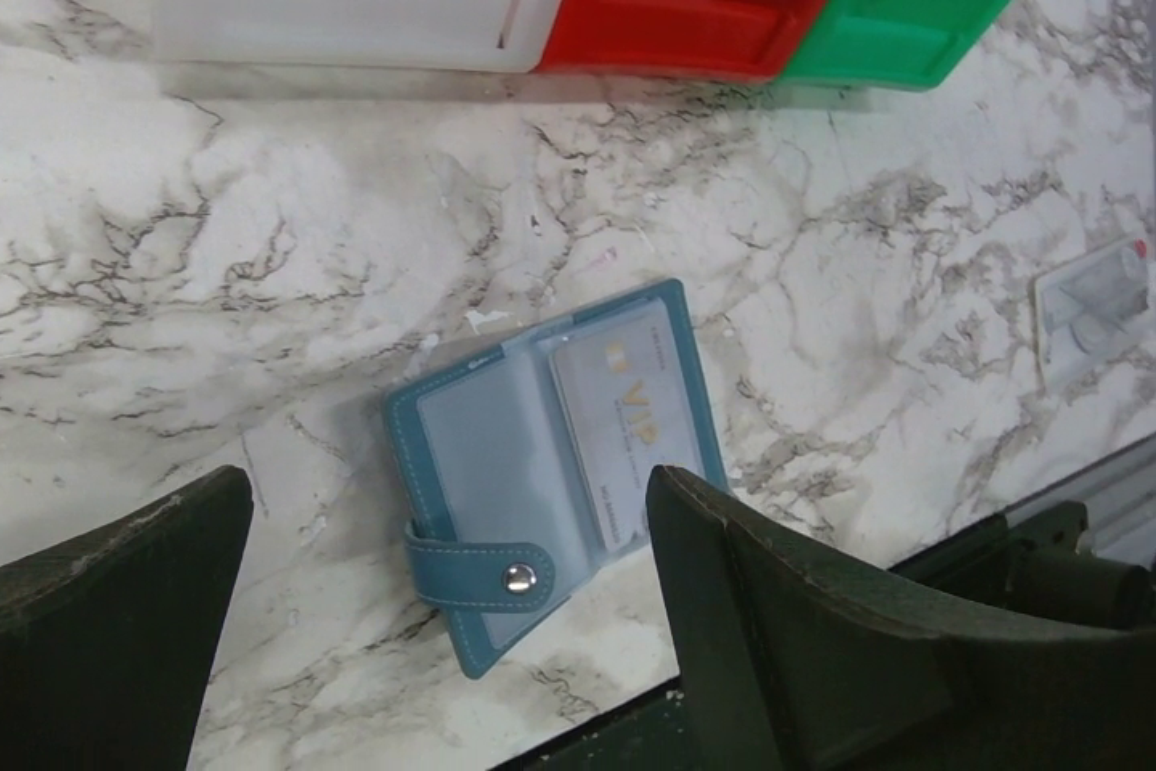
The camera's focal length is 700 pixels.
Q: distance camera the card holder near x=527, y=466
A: 0.26 meters.
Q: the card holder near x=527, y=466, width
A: 0.10 meters.
